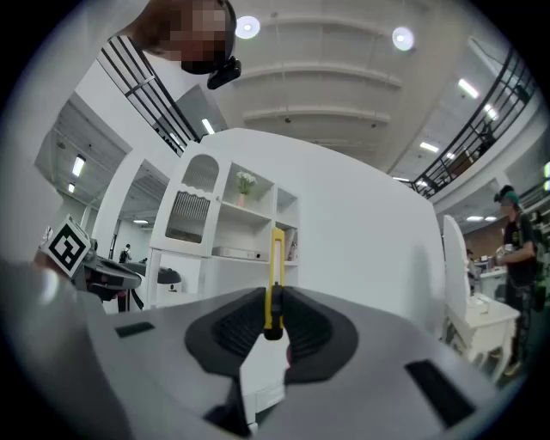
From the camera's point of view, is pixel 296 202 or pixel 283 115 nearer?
pixel 296 202

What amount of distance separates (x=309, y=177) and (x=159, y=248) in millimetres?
1500

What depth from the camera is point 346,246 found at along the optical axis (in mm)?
1101

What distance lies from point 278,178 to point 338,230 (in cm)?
88.3

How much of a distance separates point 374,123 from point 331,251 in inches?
204.15

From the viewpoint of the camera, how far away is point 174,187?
558mm

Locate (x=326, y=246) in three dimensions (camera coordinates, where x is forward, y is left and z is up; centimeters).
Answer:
(111.3, -46.7, -22.1)

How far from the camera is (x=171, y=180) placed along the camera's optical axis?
553mm

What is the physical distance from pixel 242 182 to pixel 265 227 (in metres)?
0.37

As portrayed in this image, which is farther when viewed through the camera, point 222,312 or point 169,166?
point 169,166

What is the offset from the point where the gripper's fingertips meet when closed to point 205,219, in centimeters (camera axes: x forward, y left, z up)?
(53.9, 36.3, 6.4)

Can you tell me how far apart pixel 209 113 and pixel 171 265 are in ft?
14.56

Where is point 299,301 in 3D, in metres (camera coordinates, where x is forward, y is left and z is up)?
(0.082, -0.017, -0.056)

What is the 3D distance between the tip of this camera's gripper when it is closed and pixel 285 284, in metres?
1.10

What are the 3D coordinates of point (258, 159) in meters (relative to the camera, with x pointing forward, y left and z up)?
(1.702, 0.236, 0.871)

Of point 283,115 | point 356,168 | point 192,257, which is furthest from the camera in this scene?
point 283,115

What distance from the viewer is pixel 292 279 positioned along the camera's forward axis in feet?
3.40

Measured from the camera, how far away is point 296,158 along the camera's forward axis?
5.323 ft

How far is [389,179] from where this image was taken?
1.37 meters

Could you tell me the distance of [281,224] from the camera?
1037 mm

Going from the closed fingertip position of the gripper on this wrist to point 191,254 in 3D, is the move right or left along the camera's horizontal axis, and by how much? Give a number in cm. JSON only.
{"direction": "left", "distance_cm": 40.5}

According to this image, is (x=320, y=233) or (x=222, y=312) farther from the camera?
(x=320, y=233)

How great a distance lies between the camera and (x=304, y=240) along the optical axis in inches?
44.97

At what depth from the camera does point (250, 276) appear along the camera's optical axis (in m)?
1.16

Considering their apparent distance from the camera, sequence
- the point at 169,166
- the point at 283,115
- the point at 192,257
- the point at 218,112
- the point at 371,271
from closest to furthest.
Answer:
the point at 192,257
the point at 371,271
the point at 169,166
the point at 218,112
the point at 283,115

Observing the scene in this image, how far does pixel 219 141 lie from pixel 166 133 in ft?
7.39

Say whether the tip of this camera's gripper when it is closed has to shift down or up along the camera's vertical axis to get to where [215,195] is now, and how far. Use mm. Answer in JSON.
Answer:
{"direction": "up", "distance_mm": 203}
